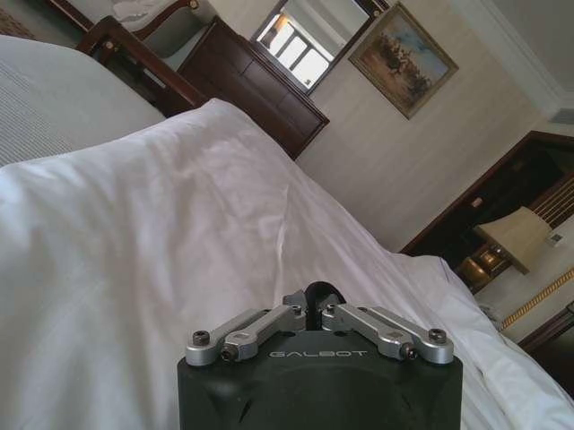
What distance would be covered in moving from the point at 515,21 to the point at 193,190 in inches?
138.20

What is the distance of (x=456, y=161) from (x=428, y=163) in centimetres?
27.3

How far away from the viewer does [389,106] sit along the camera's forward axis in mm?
3265

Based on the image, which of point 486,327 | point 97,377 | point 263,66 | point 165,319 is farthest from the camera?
point 263,66

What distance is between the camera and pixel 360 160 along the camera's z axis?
11.286ft

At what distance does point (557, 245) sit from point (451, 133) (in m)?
1.453

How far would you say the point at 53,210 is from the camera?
291mm

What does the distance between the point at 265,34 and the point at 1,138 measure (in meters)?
2.841

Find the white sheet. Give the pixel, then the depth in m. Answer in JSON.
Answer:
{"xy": [179, 224], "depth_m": 0.428}

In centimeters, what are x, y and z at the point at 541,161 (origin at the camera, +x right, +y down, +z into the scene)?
(222.9, -51.8, 310.8)

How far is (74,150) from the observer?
0.712m

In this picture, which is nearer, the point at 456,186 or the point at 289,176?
the point at 289,176

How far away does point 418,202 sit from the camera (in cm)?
359.3

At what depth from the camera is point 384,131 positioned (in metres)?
3.347

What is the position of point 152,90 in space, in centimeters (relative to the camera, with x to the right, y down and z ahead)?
(-116.1, -110.8, 299.1)

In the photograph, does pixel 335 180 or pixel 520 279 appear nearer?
pixel 520 279

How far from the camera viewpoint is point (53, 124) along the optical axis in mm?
730

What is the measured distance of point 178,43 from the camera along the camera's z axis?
2.808 m
